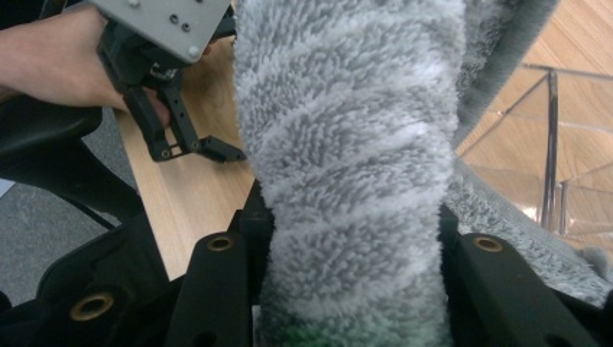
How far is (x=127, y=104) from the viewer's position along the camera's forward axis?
0.707 feet

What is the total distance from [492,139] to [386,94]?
0.784 feet

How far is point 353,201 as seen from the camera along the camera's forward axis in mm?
63

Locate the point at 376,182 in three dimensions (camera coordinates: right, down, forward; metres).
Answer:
(0.014, 0.002, 0.062)

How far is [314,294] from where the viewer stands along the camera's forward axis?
6.6 cm

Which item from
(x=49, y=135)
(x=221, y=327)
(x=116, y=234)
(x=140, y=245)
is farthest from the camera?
(x=116, y=234)

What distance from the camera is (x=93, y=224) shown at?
942mm

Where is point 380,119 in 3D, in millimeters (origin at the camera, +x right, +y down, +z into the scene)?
(15, -11, 62)

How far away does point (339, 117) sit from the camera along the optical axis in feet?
0.21

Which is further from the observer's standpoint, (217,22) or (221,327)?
(217,22)

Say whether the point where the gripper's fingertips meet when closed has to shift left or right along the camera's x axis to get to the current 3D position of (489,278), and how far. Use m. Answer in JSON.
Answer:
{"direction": "right", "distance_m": 0.026}

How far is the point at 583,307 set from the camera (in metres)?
0.06

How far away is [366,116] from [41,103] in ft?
1.04

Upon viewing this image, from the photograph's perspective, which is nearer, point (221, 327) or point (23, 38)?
point (221, 327)

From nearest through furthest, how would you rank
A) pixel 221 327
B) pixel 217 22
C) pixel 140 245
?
pixel 221 327 < pixel 217 22 < pixel 140 245

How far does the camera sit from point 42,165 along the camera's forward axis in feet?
1.05

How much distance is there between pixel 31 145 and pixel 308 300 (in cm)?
30.4

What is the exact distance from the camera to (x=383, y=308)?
0.203 feet

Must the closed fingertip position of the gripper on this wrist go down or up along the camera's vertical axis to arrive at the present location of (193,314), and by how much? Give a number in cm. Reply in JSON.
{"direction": "down", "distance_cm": 1.7}

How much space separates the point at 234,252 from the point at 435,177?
0.04 meters

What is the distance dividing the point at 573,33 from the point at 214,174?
33.8cm

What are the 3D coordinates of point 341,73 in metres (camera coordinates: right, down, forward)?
(0.007, -0.020, 0.061)

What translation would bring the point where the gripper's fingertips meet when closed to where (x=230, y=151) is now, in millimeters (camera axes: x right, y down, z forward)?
(-68, -24, 135)

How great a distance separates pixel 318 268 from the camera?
6.6 cm

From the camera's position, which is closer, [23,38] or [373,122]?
[373,122]

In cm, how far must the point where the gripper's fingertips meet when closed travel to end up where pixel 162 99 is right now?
16.7

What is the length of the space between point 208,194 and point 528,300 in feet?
0.81
